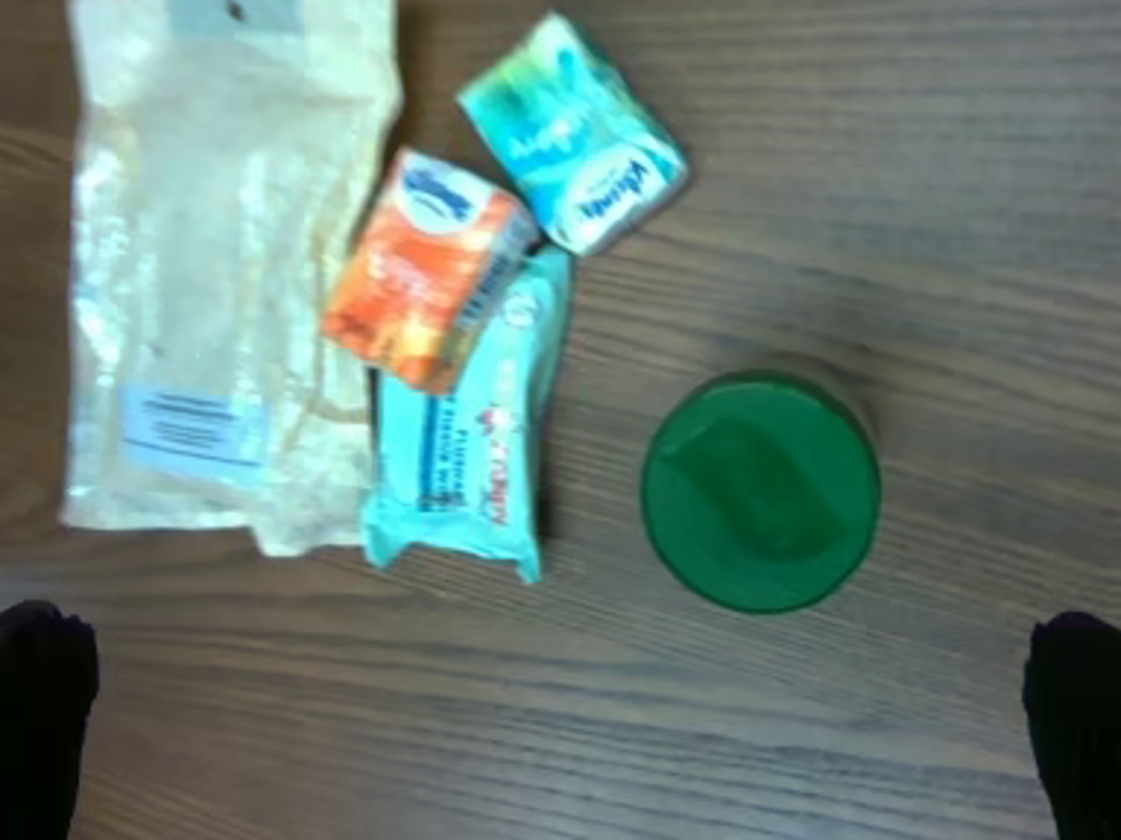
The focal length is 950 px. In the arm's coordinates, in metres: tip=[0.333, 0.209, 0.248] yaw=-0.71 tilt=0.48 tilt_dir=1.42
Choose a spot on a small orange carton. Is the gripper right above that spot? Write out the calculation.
Small orange carton: at (452, 229)
Where the gripper would land: (746, 424)
Gap right in the picture ≈ -0.105 m
Gap up in the picture ≈ 0.056 m
Picture right, in the arm's axes = (cos(yaw), sin(yaw)) = (cos(-0.71), sin(-0.71)) = (0.758, -0.652)
Picture up, in the arm's axes = (-sin(yaw), cos(yaw)) = (0.652, 0.758)
Move = gap right × picture right + gap up × picture up = -0.105 × (0.758, -0.652) + 0.056 × (0.652, 0.758) = (-0.043, 0.111) m
New position = tip + move = (0.333, 0.209) + (-0.043, 0.111) = (0.290, 0.320) m
Distance to move = √((-0.043)² + 0.111²) = 0.119 m
Lined up (within 0.02 m)? 0.119 ≥ 0.02, so no
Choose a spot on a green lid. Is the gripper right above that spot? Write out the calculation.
Green lid: at (765, 458)
Where the gripper would land: (746, 424)
Gap right in the picture ≈ 0.006 m
Gap up in the picture ≈ -0.009 m
Picture right, in the arm's axes = (cos(yaw), sin(yaw)) = (cos(-0.71), sin(-0.71)) = (0.758, -0.652)
Picture up, in the arm's axes = (-sin(yaw), cos(yaw)) = (0.652, 0.758)
Move = gap right × picture right + gap up × picture up = 0.006 × (0.758, -0.652) + (-0.009) × (0.652, 0.758) = (-0.001, -0.011) m
New position = tip + move = (0.333, 0.209) + (-0.001, -0.011) = (0.332, 0.198) m
Distance to move = √((-0.001)² + (-0.011)²) = 0.011 m
Lined up (within 0.02 m)? 0.011 < 0.02, so yes
